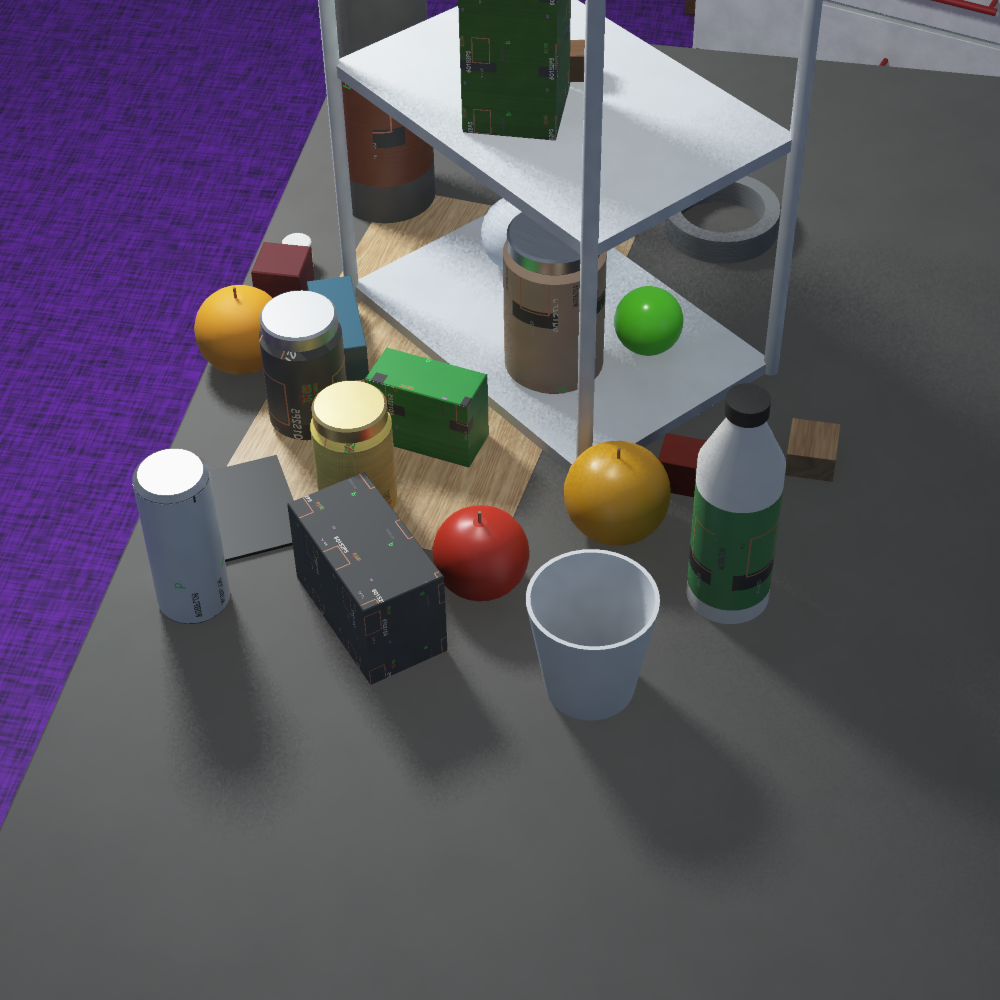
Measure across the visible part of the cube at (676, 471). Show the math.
Actual size ≈ 4.4 cm
Edge pixels: (672, 492), (685, 436)
Size in the image = √((685 - 672)² + (492 - 436)²) = 57 px
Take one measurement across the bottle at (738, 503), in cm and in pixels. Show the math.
Actual size ≈ 5.9 cm
Edge pixels: (694, 499), (780, 507)
Size in the image = √((780 - 694)² + (507 - 499)²) = 86 px
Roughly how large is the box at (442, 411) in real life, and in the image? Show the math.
Actual size ≈ 8.6 cm
Edge pixels: (385, 396), (488, 423)
Size in the image = √((488 - 385)² + (423 - 396)²) = 106 px
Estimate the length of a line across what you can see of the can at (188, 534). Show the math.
Actual size ≈ 5.2 cm
Edge pixels: (145, 543), (219, 529)
Size in the image = √((219 - 145)² + (543 - 529)²) = 75 px
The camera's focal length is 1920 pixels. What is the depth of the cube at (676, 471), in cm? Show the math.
Distance = focal length × actual size / size in the image = 1920 × 4.4 / 57 = 148.2 cm
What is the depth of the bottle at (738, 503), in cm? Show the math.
Distance = focal length × actual size / size in the image = 1920 × 5.9 / 86 = 131.7 cm
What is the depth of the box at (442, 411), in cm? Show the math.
Distance = focal length × actual size / size in the image = 1920 × 8.6 / 106 = 155.8 cm
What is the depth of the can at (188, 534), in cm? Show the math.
Distance = focal length × actual size / size in the image = 1920 × 5.2 / 75 = 133.1 cm
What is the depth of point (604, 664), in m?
1.276
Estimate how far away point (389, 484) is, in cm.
144.9
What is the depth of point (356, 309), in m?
1.590
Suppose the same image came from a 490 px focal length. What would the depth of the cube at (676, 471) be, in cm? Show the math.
Distance = focal length × actual size / size in the image = 490 × 4.4 / 57 = 37.8 cm
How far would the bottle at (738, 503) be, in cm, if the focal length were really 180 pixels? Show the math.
Distance = focal length × actual size / size in the image = 180 × 5.9 / 86 = 12.3 cm
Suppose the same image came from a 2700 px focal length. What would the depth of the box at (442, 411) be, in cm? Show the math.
Distance = focal length × actual size / size in the image = 2700 × 8.6 / 106 = 219.1 cm
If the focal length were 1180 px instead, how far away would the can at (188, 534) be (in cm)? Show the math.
Distance = focal length × actual size / size in the image = 1180 × 5.2 / 75 = 81.8 cm
